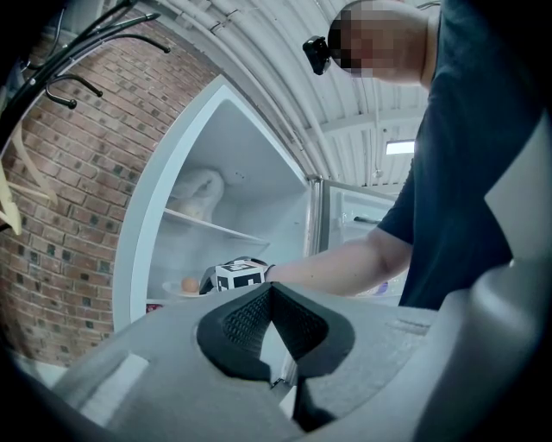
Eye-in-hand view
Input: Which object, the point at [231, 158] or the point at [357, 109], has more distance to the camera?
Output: The point at [357, 109].
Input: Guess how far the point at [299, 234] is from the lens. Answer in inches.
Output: 18.9 in.
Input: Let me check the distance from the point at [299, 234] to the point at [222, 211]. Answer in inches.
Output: 16.3 in.
